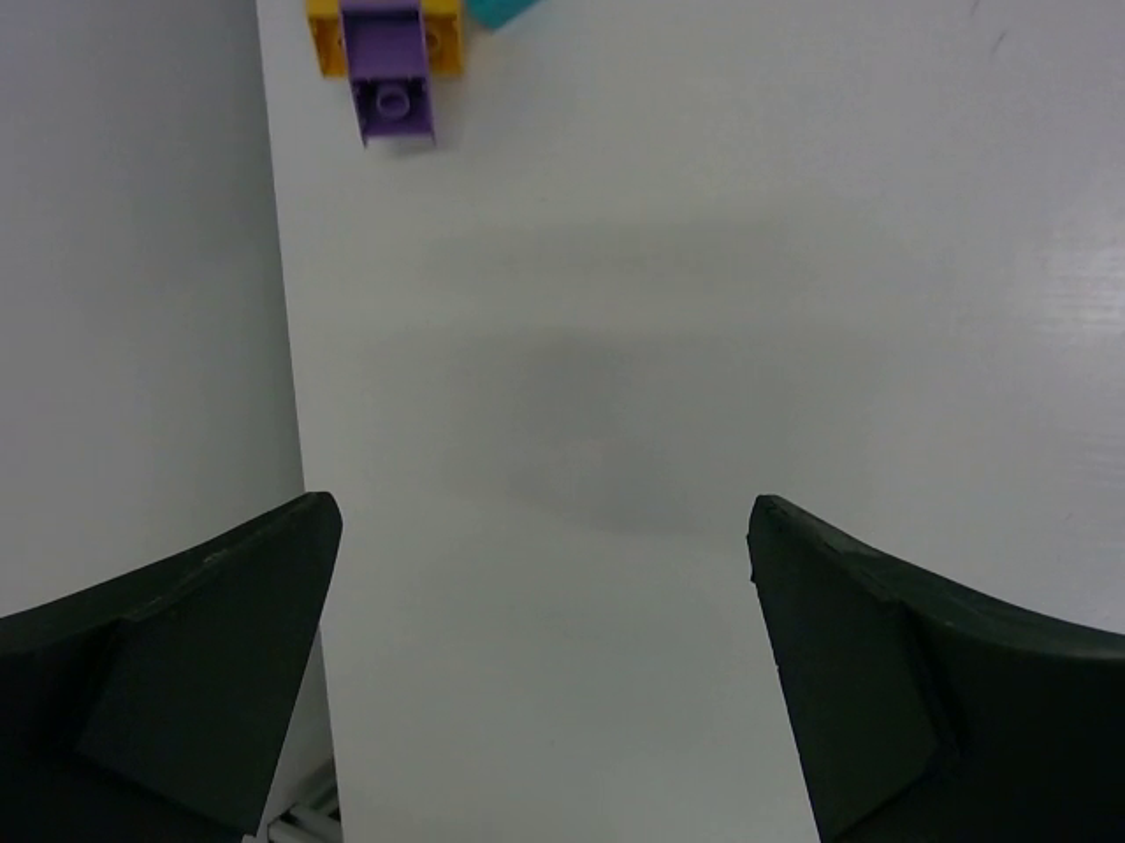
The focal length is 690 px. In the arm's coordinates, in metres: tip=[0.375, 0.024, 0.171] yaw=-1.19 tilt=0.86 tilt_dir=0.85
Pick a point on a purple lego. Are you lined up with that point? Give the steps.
Purple lego: at (396, 88)
Where the gripper would land if it went straight down: (735, 418)
Gap right in the image ≈ -0.125 m
Gap up in the image ≈ 0.136 m
Image right, in the arm's axes = (cos(yaw), sin(yaw)) = (cos(-1.19), sin(-1.19)) = (0.372, -0.928)
Image up, in the arm's axes = (-sin(yaw), cos(yaw)) = (0.928, 0.372)
Move = gap right × image right + gap up × image up = -0.125 × (0.372, -0.928) + 0.136 × (0.928, 0.372) = (0.080, 0.167) m
Target = tip + move = (0.375, 0.024) + (0.080, 0.167) = (0.455, 0.191) m
Length of the move = √(0.080² + 0.167²) = 0.185 m
Lined up (within 0.02 m)? 0.185 ≥ 0.02, so no
